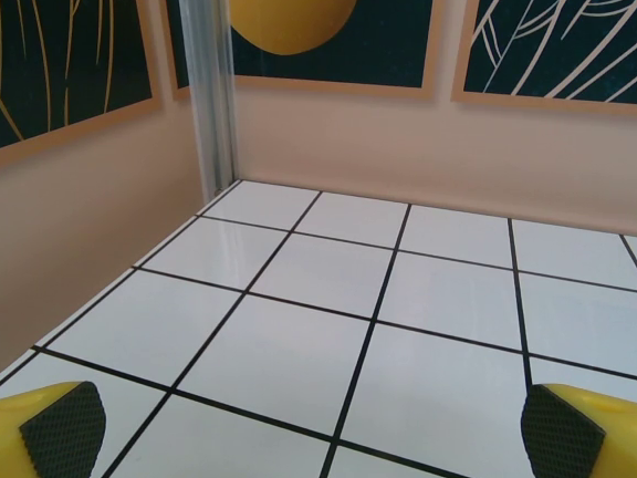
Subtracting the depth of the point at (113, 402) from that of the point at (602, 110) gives 0.173 m.
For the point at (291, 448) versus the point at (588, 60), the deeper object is the point at (588, 60).
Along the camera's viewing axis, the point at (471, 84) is 0.441 m out.
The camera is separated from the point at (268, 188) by 0.506 m.
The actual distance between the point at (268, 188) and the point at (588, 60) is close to 0.337 m.
